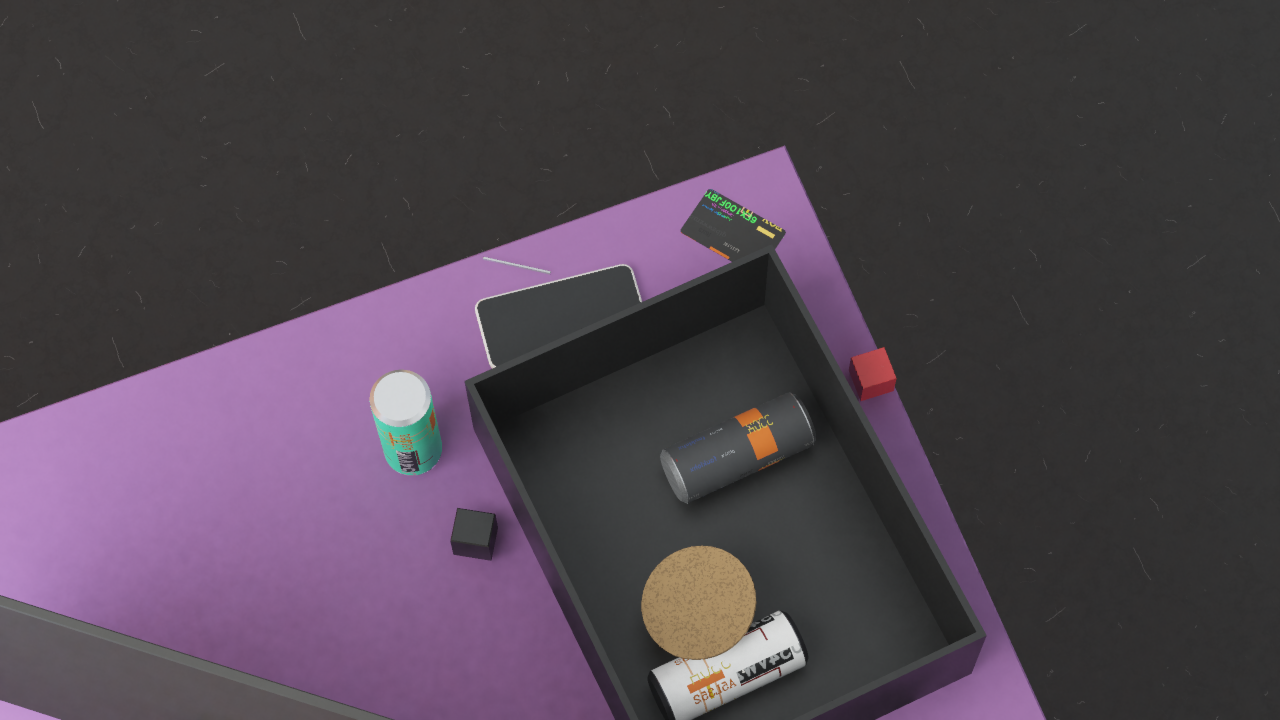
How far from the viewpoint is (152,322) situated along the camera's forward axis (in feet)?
11.328

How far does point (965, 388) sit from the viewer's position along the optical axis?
3.407m

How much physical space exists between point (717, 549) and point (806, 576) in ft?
0.331

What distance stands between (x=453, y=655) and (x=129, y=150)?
1.416 meters

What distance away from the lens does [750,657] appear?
7.494 feet

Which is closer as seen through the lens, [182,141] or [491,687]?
[491,687]

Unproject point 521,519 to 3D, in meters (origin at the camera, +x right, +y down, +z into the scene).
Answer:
(-0.105, 0.142, 2.356)

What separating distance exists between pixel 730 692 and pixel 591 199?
1.332m

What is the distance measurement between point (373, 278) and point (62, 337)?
40.9 centimetres

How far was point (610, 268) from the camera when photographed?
2475 millimetres

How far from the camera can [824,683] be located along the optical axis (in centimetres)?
232.9

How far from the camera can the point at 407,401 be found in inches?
90.23

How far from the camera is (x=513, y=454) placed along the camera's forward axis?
7.914 feet

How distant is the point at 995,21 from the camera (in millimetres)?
3608

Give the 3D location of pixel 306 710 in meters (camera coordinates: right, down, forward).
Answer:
(-0.237, 0.249, 1.887)

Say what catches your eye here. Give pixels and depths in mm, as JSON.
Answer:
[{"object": "can", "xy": [729, 670], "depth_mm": 2281}, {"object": "block", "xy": [474, 534], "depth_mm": 2344}]

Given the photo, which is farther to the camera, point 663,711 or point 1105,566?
point 1105,566
